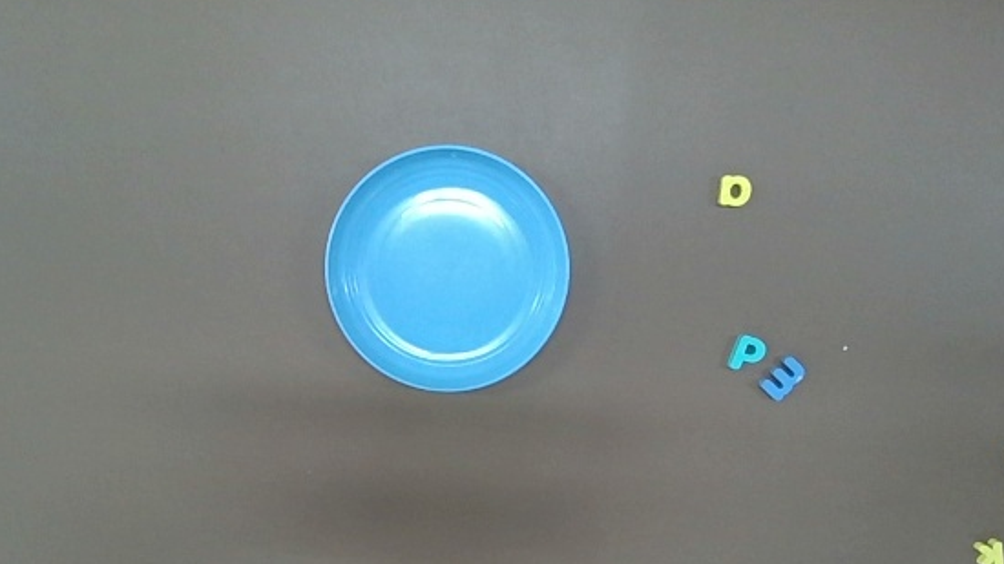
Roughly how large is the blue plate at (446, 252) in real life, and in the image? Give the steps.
True size ≈ 19.6 cm
Opposite edges: (447, 146), (447, 391)
Size in pixels = 391 − 146 = 245 px
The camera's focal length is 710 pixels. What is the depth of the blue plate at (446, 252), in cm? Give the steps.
Distance = focal length × true size / size in pixels = 710 × 19.6 / 245 = 56.8 cm
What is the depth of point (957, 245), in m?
0.590
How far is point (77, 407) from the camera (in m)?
0.614
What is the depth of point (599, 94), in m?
0.563
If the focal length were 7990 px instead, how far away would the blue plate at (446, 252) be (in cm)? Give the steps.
Distance = focal length × true size / size in pixels = 7990 × 19.6 / 245 = 639.2 cm
